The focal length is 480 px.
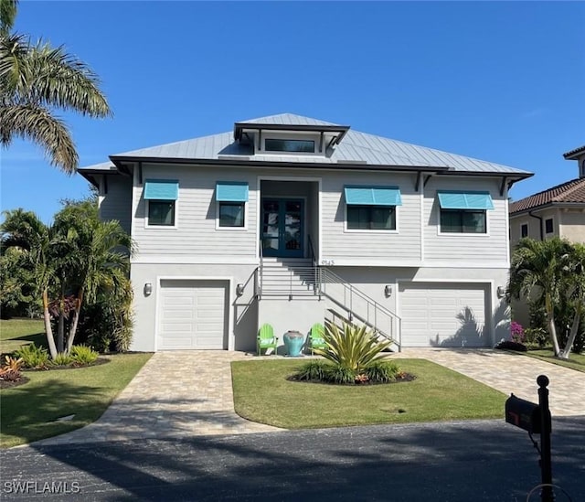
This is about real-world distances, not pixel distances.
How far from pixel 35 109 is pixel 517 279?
50.5 ft

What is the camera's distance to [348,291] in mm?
16766

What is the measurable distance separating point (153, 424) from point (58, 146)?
30.7 ft

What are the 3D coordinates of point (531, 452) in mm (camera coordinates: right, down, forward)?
(3073, 2585, 6133)

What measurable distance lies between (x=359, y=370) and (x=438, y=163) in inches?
402

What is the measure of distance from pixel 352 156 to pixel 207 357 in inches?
359

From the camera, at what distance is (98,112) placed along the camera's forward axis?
14.1 m

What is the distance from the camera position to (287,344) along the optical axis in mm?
14688

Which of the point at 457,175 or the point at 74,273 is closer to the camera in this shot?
the point at 74,273

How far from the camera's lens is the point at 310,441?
660 centimetres

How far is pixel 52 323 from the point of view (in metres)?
17.5

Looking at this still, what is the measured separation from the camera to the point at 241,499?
4.66 metres

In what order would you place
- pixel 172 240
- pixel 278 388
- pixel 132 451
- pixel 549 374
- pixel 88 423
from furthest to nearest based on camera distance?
pixel 172 240 → pixel 549 374 → pixel 278 388 → pixel 88 423 → pixel 132 451

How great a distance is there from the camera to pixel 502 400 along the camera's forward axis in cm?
910

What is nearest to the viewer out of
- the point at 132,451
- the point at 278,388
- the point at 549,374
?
the point at 132,451

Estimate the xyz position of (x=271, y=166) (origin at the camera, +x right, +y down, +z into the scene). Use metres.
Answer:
(-0.74, -2.91, 16.53)

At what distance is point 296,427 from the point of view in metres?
7.29

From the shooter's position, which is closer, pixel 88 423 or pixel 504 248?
pixel 88 423

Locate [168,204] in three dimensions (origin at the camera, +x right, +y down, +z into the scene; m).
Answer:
(-4.25, -1.60, 16.38)

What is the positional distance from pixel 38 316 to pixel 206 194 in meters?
23.3

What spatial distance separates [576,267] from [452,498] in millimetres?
12283

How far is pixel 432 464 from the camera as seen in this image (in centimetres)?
567

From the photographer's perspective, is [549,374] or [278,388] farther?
[549,374]
